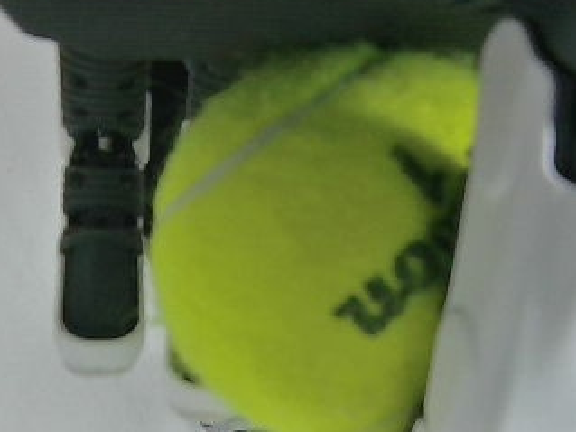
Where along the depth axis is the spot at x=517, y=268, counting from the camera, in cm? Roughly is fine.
9 centimetres
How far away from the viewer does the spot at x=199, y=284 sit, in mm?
110 millimetres
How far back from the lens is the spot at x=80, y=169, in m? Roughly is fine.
0.15 metres
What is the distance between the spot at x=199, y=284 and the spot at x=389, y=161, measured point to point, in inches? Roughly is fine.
1 inch
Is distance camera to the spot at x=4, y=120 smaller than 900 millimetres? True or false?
True
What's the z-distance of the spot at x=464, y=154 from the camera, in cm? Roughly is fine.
10 centimetres
